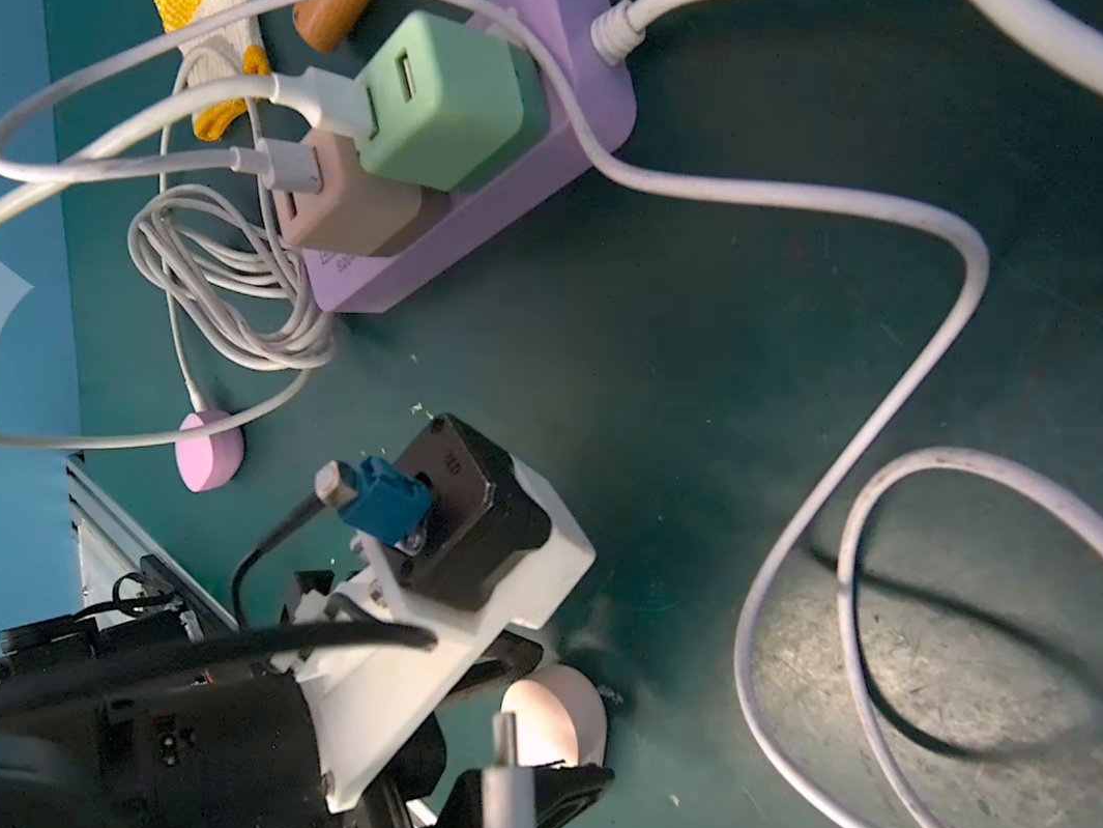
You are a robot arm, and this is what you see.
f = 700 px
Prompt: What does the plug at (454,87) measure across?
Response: 2.2 inches.

